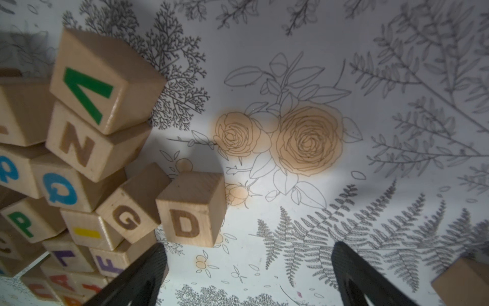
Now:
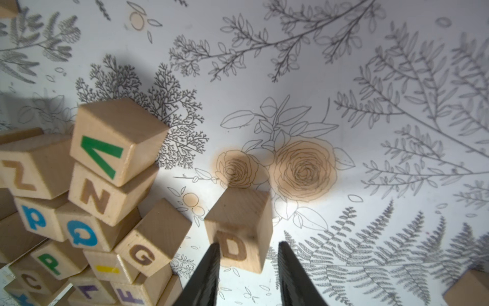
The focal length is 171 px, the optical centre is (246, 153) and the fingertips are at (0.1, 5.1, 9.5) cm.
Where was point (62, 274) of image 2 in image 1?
[35, 236]
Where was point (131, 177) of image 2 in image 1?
[120, 127]
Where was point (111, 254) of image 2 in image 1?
[92, 215]
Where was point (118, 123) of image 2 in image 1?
[109, 58]
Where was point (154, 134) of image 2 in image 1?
[150, 80]
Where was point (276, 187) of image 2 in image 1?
[278, 157]
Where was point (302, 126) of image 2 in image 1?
[313, 90]
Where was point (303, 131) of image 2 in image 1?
[312, 96]
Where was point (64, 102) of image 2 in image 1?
[48, 40]
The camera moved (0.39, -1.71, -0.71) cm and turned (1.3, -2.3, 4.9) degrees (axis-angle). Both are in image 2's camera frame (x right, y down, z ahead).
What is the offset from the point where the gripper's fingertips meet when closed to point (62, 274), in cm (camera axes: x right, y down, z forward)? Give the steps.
In image 1: (35, 236)
Lens distortion: small, but non-square pixels can throw off triangulation
Depth ≈ 13.1 cm
Right of the camera ≈ -14.2 cm
Down from the camera ≈ 8.6 cm
Offset = (right, down, depth) - fingertips = (-14.2, 8.6, 13.1) - (0.1, 5.1, 9.5) = (-14.3, 3.5, 3.6) cm
Would closing now pinch that exact spot? no
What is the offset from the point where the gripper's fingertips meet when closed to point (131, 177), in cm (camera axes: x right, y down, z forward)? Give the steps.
In image 1: (120, 127)
Lens distortion: small, but non-square pixels can throw off triangulation
Depth ≈ 9.7 cm
Right of the camera ≈ -6.5 cm
Down from the camera ≈ 1.2 cm
Offset = (right, down, depth) - fingertips = (-6.5, 1.2, 9.7) - (0.1, 5.1, 9.5) = (-6.6, -3.9, 0.2) cm
Would closing now pinch that exact spot? no
